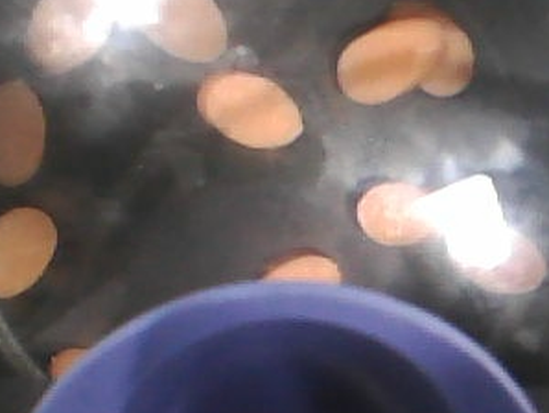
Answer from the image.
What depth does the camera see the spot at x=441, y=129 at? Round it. approx. 23 centimeters
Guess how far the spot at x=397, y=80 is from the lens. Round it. approx. 22 centimeters
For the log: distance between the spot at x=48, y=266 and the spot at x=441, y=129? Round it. approx. 10 centimeters
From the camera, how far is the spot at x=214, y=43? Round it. approx. 22 centimeters
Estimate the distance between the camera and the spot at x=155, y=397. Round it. approx. 10 centimeters
